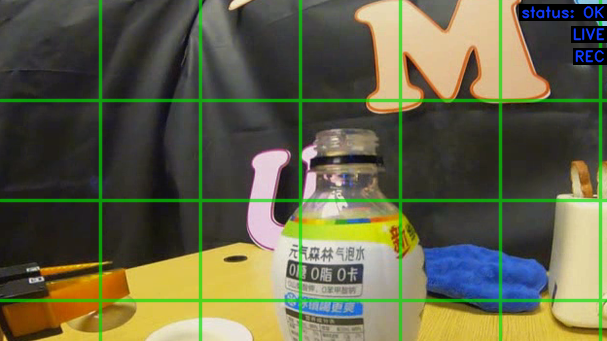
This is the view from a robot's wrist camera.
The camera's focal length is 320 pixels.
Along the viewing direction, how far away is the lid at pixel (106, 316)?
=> By my estimate, the lid at pixel (106, 316) is 20.5 cm from the camera.
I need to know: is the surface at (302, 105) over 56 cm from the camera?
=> Yes.
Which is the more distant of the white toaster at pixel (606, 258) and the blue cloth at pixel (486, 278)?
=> In this photo, of the white toaster at pixel (606, 258) and the blue cloth at pixel (486, 278), the more distant one is the blue cloth.
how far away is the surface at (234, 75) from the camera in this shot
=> The range from the camera to the surface at (234, 75) is 101.9 cm.
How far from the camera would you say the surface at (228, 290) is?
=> Looking through the camera, the surface at (228, 290) is about 51.9 cm away.
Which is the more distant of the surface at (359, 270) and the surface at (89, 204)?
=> Seen from the camera, of the surface at (359, 270) and the surface at (89, 204) the further one is the surface at (89, 204).
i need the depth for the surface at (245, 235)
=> From where the picture was taken, the surface at (245, 235) is about 97.2 cm away.
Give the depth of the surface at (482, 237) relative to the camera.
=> From the viewpoint of this photo, the surface at (482, 237) is 56.8 cm away.
